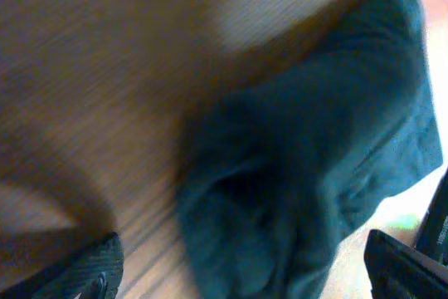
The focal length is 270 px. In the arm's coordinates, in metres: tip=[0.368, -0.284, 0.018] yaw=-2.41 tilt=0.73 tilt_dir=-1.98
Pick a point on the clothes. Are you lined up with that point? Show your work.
Clothes: pixel (311, 166)
Spot straight below the gripper: (199, 217)
Gap right in the picture: about 0.041 m
Gap up in the picture: about 0.022 m
Picture right, in the arm's axes = (cos(yaw), sin(yaw)) = (cos(-2.41), sin(-2.41)) = (-0.744, -0.668)
Picture up, in the arm's axes = (-sin(yaw), cos(yaw)) = (0.668, -0.744)
Move = gap right * picture right + gap up * picture up = 0.041 * (-0.744, -0.668) + 0.022 * (0.668, -0.744) = (-0.016, -0.044) m
New position = tip + move = (0.368, -0.284) + (-0.016, -0.044) = (0.352, -0.328) m
Distance to move = sqrt((-0.016)^2 + (-0.044)^2) = 0.047 m
Lined up (within 0.02 m)? 0.047 >= 0.02, so no
